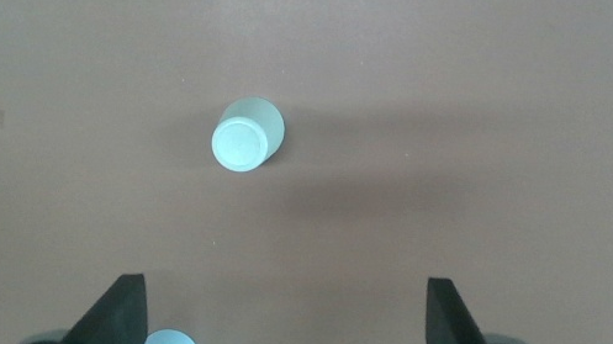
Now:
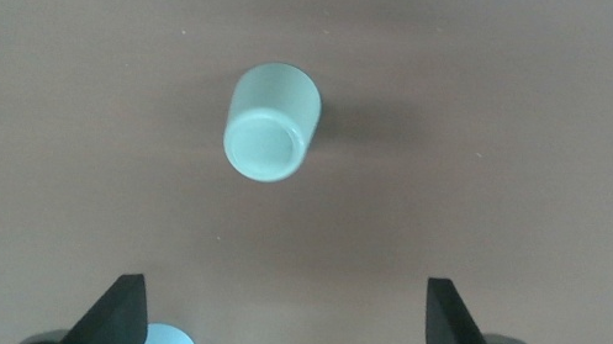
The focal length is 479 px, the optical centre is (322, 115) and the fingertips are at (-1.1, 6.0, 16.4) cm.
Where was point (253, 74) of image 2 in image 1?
[234, 104]
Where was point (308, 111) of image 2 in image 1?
[273, 124]
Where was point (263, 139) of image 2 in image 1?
[237, 137]
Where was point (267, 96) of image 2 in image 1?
[241, 111]
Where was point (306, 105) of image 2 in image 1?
[270, 120]
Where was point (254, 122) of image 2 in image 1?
[232, 126]
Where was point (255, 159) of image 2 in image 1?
[233, 153]
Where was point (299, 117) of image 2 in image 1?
[264, 125]
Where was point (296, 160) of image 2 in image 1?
[262, 154]
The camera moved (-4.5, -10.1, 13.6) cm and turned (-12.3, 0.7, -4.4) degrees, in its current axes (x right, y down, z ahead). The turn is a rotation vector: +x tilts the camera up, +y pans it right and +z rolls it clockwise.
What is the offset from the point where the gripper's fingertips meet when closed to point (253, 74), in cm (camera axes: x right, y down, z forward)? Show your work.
Match in image 1: (234, 104)
Lens distortion: small
Without the rotation = (234, 104) rotated by (12.3, -0.7, 4.4) degrees = (230, -8)
Parallax in y = -8 - 74 = -82 px
Pixels from centre = -8 - 115 = -123 px
Depth = (focal length · move down - pixels from centre · move ahead) / parallax = (479 · (-10.1) - (-123) · 13.6) / (-82) = (-4837.9 - (-1672.8)) / (-82) = -3165.1 / (-82) = 38.6 cm
Right of the camera = (x - centre x) · depth / focal length = (253 - 322) · 38.6 / 479 = -5.6 cm
Down from the camera = (y - centre y) · depth / focal length = (74 - 115) · 38.6 / 479 = -3.3 cm
From the fingertips = (right, down, depth) - fingertips = (-5.6, -3.3, 38.6) - (-1.1, 6.0, 16.4) = (-4.5, -9.3, 22.2) cm
Is that point where the fingertips would close? no
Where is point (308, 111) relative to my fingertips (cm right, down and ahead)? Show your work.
Match in image 1: (273, 124)
Lens distortion: small
Without the rotation = (273, 124) rotated by (12.3, -0.7, 4.4) degrees = (269, 16)
Parallax in y = 16 - 111 = -95 px
Pixels from centre = 16 - 115 = -99 px
Depth = (focal length · move down - pixels from centre · move ahead) / parallax = (479 · (-10.1) - (-99) · 13.6) / (-95) = (-4837.9 - (-1346.4)) / (-95) = -3491.5 / (-95) = 36.8 cm
Right of the camera = (x - centre x) · depth / focal length = (308 - 322) · 36.8 / 479 = -1.1 cm
Down from the camera = (y - centre y) · depth / focal length = (111 - 115) · 36.8 / 479 = -0.3 cm
From the fingertips = (right, down, depth) - fingertips = (-1.1, -0.3, 36.8) - (-1.1, 6.0, 16.4) = (0.0, -6.3, 20.4) cm
Is that point where the fingertips would close? no
